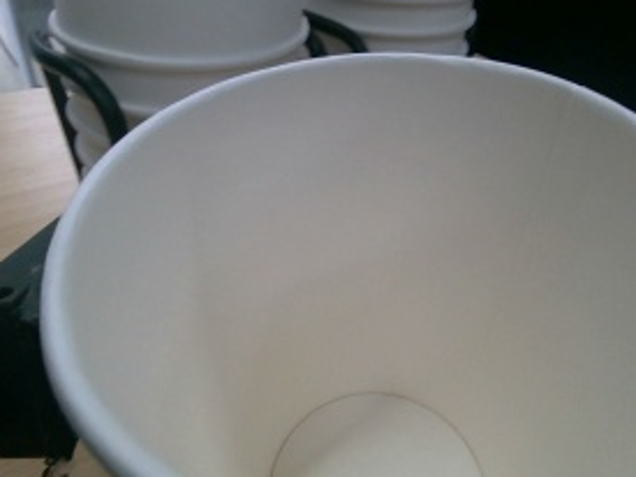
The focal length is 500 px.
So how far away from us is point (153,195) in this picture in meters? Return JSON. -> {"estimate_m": 0.081}
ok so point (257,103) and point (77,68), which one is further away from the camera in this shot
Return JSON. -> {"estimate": "point (77,68)"}
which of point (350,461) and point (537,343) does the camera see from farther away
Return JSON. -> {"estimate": "point (350,461)"}
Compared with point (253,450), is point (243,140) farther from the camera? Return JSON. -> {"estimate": false}
